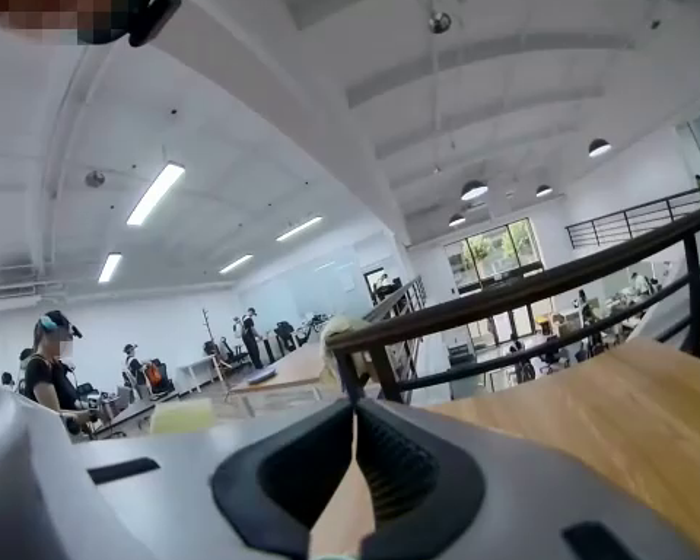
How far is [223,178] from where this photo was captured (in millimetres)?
3208

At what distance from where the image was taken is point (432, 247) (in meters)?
5.754

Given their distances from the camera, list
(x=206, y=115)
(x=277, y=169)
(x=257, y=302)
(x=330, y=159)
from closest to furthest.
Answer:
1. (x=330, y=159)
2. (x=206, y=115)
3. (x=277, y=169)
4. (x=257, y=302)

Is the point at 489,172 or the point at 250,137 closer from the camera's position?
the point at 250,137

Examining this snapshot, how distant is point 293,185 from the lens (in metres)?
4.178

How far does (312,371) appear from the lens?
1316mm

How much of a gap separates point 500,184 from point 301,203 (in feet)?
17.065

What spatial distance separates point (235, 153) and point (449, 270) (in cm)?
539.4

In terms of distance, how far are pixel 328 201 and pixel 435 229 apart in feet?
9.679

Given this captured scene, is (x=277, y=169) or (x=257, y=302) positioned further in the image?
(x=257, y=302)

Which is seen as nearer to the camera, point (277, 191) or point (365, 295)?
point (277, 191)

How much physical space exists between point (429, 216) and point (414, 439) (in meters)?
6.443

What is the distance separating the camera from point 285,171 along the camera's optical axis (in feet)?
12.076

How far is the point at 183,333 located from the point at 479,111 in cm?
789.5

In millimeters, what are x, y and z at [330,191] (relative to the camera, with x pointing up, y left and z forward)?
(1996, 448, 4800)

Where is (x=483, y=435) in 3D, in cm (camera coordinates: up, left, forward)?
(-5.5, -4.8, 6.0)

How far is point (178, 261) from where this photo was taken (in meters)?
5.065

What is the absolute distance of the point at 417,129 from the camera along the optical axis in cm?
327.8

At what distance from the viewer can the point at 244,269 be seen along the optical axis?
5.958 metres

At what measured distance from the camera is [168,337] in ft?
14.299

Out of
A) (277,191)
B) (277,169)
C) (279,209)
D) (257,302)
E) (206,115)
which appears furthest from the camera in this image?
(257,302)

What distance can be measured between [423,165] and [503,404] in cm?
491.7

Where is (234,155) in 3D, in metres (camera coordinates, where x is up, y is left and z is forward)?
(1.862, 1.717, 2.846)
